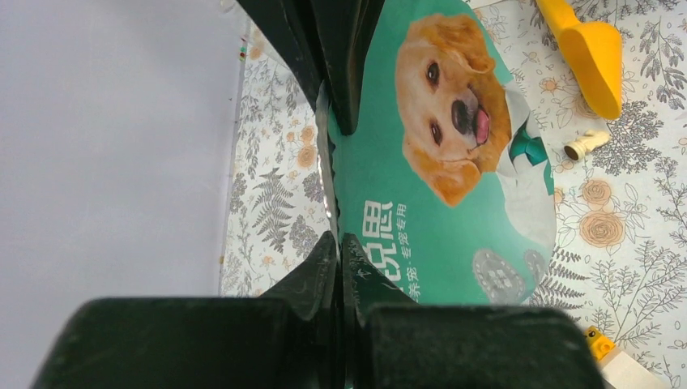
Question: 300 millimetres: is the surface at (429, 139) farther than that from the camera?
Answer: nope

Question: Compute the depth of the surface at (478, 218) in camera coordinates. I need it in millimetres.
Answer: 224

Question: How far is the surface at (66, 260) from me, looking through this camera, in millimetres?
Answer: 464

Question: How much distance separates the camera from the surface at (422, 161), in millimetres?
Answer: 192

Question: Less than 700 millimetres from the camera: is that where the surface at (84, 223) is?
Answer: yep

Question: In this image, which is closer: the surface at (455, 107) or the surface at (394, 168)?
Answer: surface at (394, 168)

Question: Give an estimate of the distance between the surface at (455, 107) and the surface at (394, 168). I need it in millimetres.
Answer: 71

